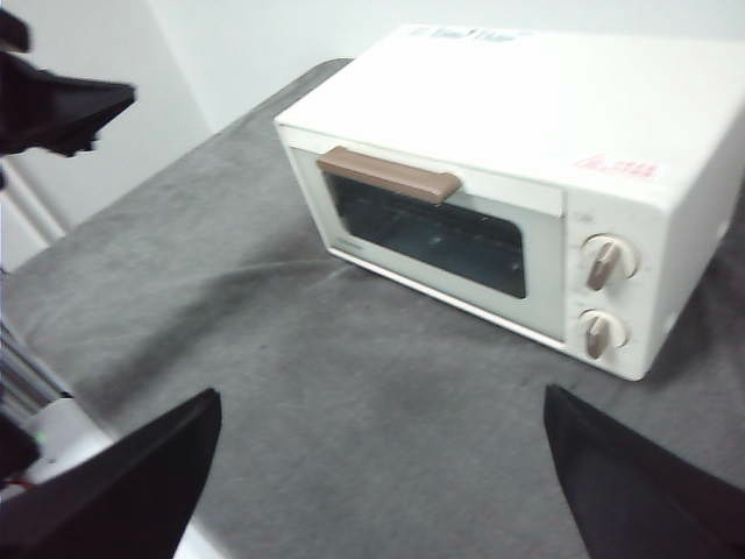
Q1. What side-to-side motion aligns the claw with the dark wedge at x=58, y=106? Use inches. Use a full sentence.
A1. The left/right gap between the gripper fingers and the dark wedge at x=58, y=106 measures 10 inches left.

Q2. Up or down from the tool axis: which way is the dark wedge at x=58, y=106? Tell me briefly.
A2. The gripper should go up.

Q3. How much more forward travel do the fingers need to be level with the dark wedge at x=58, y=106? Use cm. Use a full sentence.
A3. Projected onto the approach axis, the distance from the fingertips to the dark wedge at x=58, y=106 comes to 31 centimetres.

